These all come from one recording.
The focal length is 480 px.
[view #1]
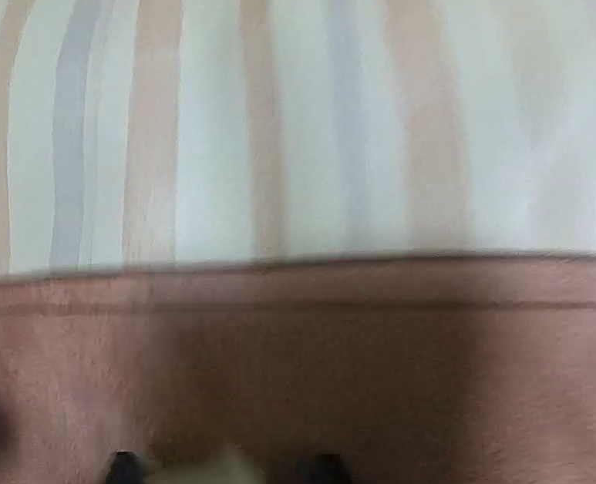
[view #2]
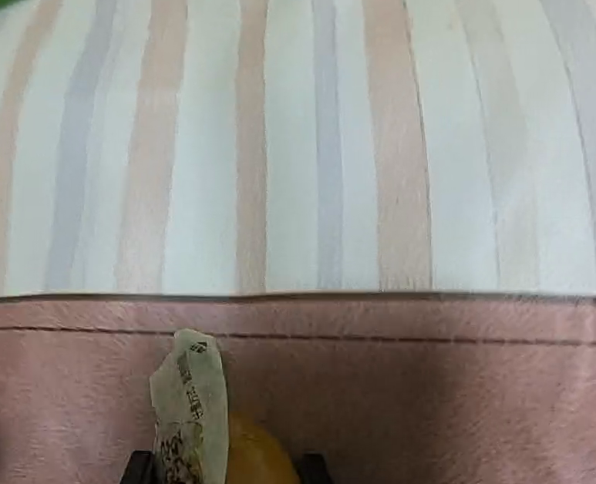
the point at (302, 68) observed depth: 15.0 centimeters
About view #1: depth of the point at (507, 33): 11.5 centimeters
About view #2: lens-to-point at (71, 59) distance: 17.9 centimeters
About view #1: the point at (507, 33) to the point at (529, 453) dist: 11.1 centimeters
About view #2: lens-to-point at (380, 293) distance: 12.5 centimeters
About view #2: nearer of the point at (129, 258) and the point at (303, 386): the point at (303, 386)
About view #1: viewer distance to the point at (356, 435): 10.8 centimeters
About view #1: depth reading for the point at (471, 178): 11.3 centimeters
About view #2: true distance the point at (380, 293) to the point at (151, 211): 7.8 centimeters
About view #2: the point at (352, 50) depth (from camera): 14.7 centimeters
